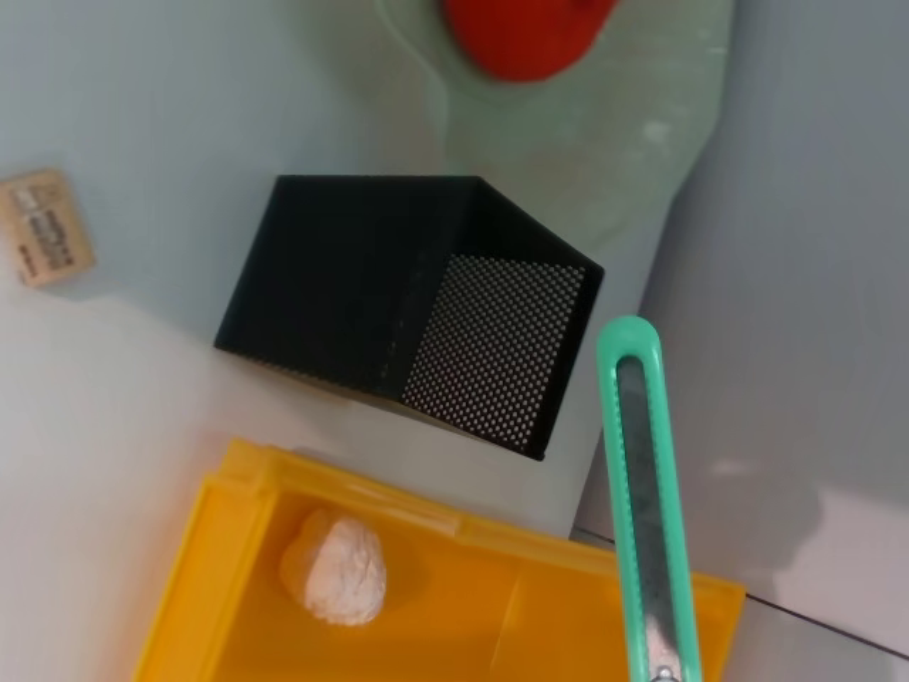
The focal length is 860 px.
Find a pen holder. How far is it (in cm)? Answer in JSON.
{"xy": [412, 334], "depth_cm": 24.9}
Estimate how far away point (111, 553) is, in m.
0.307
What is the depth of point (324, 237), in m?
0.297
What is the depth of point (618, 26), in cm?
42.5
